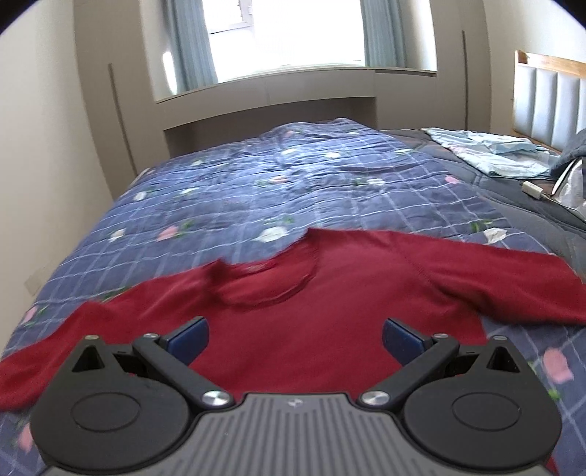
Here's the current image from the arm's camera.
What depth would a depth sensor at the camera report for the blue checked floral quilt at (311, 183)?
=> about 61.7 cm
Distance from the dark red long-sleeved knit sweater at (330, 311) to the point at (202, 57)?
=> about 207.1 cm
Of the point at (520, 179) and the point at (321, 378), is the latter farther from the camera?
=> no
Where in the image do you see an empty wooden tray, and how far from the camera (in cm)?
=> I don't see the empty wooden tray anywhere in the frame.
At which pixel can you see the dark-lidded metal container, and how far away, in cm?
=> No dark-lidded metal container in view, so I can't say.
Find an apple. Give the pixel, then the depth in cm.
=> I can't answer that: there isn't an apple in the photo.
Estimate the camera's range to the collar.
=> about 34.4 cm
